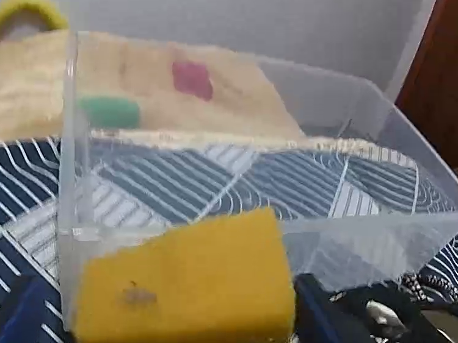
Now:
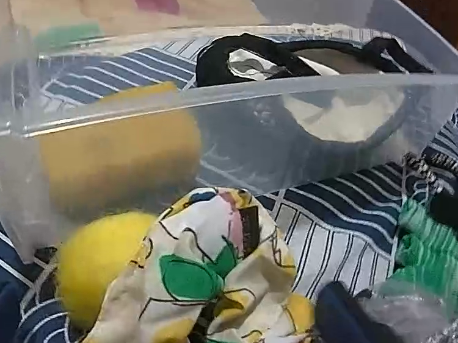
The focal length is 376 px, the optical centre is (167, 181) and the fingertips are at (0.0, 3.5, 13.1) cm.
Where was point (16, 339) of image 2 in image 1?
out of view
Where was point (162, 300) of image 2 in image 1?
out of view
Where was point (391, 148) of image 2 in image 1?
[391, 267]
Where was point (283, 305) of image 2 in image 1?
out of view
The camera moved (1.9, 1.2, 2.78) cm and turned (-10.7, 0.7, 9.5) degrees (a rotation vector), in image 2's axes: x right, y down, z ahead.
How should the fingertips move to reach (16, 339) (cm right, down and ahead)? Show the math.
Match in image 1: out of view, so can't triangulate
Depth ≈ 12.7 cm
Right of the camera ≈ -5.8 cm
Down from the camera ≈ 6.1 cm
From the fingertips = (right, down, depth) − fingertips = (-5.8, 6.1, 12.7) − (0.0, 3.5, 13.1) = (-5.8, 2.6, -0.4) cm
Between the fingers? no
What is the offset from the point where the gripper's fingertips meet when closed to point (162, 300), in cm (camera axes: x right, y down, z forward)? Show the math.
Match in image 1: out of view, so can't triangulate
Depth ≈ 9.3 cm
Right of the camera ≈ -0.1 cm
Down from the camera ≈ 3.1 cm
From the fingertips = (right, down, depth) − fingertips = (-0.1, 3.1, 9.3) − (0.0, 3.5, 13.1) = (-0.1, -0.4, -3.8) cm
Between the fingers? maybe
